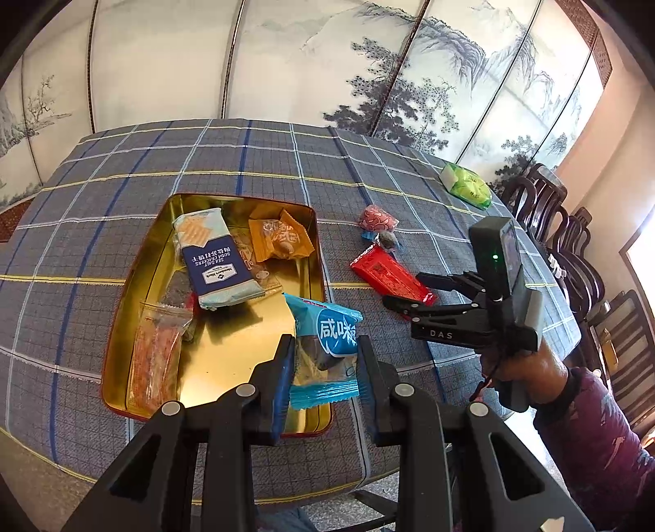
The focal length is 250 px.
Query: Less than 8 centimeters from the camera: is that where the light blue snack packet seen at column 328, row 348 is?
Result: No.
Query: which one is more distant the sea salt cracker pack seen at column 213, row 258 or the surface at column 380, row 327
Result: The surface at column 380, row 327.
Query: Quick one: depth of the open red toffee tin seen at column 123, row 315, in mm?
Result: 159 millimeters.
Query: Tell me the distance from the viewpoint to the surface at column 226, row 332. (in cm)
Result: 22.2 centimeters.
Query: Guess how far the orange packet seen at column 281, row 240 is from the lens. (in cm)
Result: 26.5 centimeters.
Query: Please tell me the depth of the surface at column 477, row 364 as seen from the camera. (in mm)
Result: 277 millimeters.
